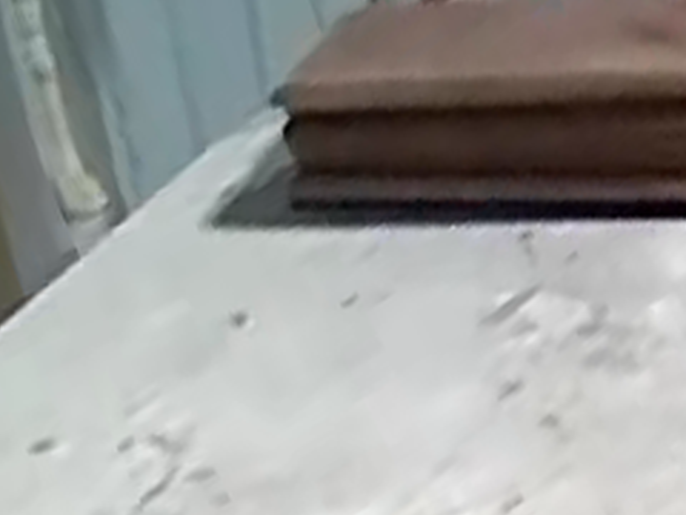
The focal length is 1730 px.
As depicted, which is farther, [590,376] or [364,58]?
[364,58]

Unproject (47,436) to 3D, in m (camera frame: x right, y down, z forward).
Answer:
(-0.170, 0.104, 1.027)

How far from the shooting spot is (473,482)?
0.915m

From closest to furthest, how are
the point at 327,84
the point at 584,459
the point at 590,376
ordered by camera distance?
1. the point at 584,459
2. the point at 590,376
3. the point at 327,84

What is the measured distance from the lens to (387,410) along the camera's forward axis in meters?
1.004

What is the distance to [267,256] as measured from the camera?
4.064ft

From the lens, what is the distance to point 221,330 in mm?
1149

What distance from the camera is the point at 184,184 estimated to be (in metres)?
1.399

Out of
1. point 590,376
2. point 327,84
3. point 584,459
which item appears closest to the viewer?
point 584,459

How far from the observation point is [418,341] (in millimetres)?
1089

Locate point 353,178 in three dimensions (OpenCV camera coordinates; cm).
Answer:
(0.7, -5.5, 122.7)

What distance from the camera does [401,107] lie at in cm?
120.6

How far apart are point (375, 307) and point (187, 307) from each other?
0.427 ft

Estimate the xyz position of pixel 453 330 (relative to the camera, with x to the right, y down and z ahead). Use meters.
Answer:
(0.069, 0.046, 1.095)

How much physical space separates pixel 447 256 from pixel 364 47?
16.4 centimetres

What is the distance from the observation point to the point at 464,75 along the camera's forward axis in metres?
1.244

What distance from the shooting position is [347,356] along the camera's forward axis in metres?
1.086

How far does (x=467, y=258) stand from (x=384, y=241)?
0.066 m

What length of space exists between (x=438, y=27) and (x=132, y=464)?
43.5 cm

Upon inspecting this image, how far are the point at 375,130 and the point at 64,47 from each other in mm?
1001

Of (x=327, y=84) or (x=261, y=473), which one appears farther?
(x=327, y=84)

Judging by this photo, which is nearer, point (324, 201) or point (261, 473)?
point (261, 473)

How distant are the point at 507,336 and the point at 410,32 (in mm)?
274
